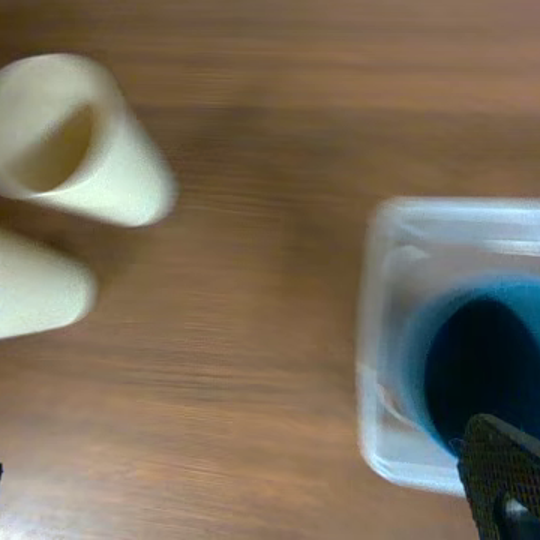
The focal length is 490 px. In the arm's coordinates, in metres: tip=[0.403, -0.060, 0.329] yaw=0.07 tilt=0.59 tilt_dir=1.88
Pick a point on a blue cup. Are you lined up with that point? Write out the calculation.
Blue cup: at (537, 380)
Where the gripper would land: (292, 355)
Error right in the picture ≈ 0.143 m
Error up in the picture ≈ -0.005 m
Picture right, in the arm's axes = (cos(yaw), sin(yaw)) = (cos(0.07), sin(0.07)) = (0.998, 0.070)
Picture up, in the arm's axes = (-sin(yaw), cos(yaw)) = (-0.070, 0.998)
Move = error right × picture right + error up × picture up = 0.143 × (0.998, 0.070) + (-0.005) × (-0.070, 0.998) = (0.143, 0.005) m
Target = tip + move = (0.403, -0.060) + (0.143, 0.005) = (0.546, -0.055) m
Distance to move = √(0.143² + 0.005²) = 0.143 m
Lined up (within 0.02 m)? 0.143 ≥ 0.02, so no
